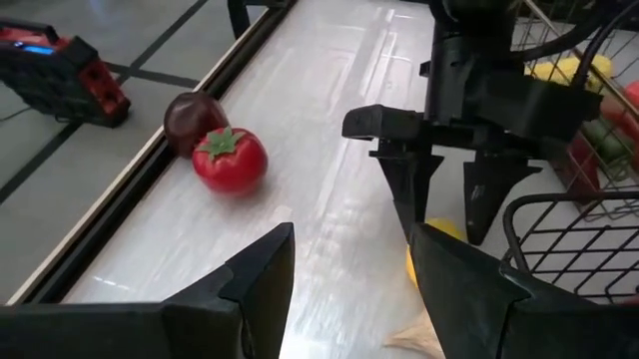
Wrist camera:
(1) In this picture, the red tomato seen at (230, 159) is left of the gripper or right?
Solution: left
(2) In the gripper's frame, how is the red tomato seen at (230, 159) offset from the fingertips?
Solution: 9.6 cm to the left / 2.5 cm down / 19.0 cm forward
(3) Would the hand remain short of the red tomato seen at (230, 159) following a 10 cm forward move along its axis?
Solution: yes
